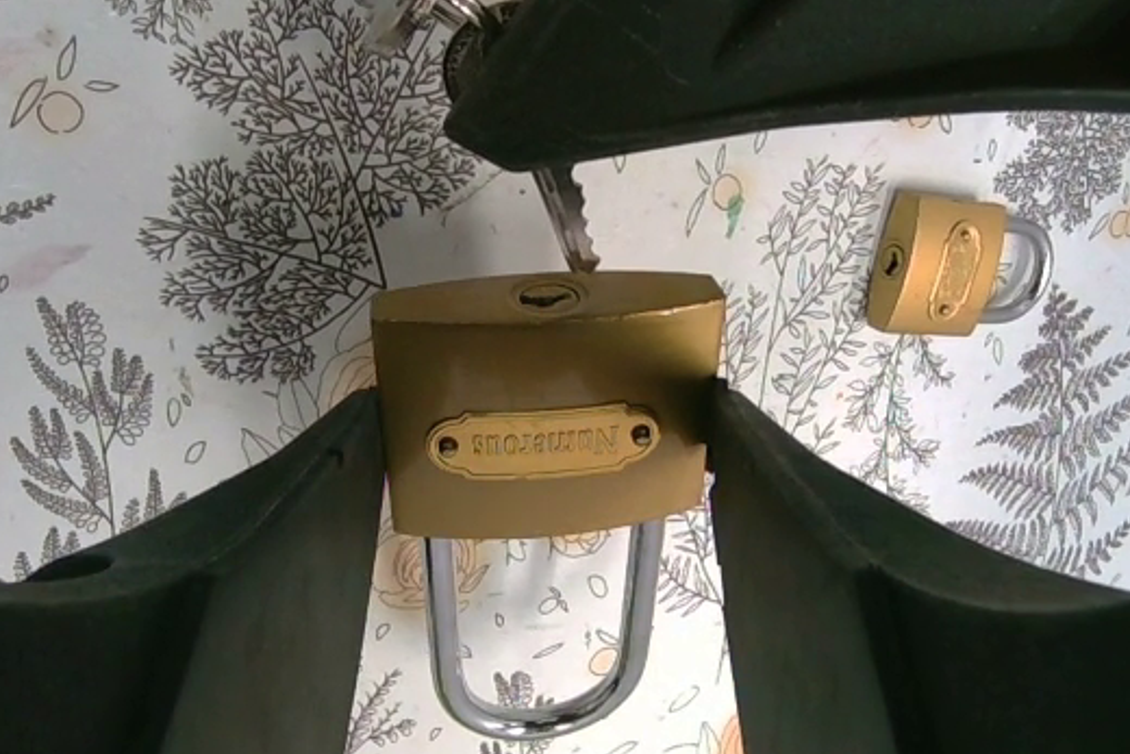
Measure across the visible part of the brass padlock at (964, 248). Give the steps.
Physical size ≈ 3.5 cm
Edges: (950, 335), (972, 202)
Apparent size = √((972 − 950)² + (335 − 202)²) = 135 px
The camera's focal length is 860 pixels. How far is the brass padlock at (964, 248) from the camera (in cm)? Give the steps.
Depth = focal length × physical size ÷ apparent size = 860 × 3.5 ÷ 135 = 22.3 cm
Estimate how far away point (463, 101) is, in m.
0.110
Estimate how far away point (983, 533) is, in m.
0.275
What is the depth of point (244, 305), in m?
0.172
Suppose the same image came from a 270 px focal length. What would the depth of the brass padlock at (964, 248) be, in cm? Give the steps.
Depth = focal length × physical size ÷ apparent size = 270 × 3.5 ÷ 135 = 7.0 cm
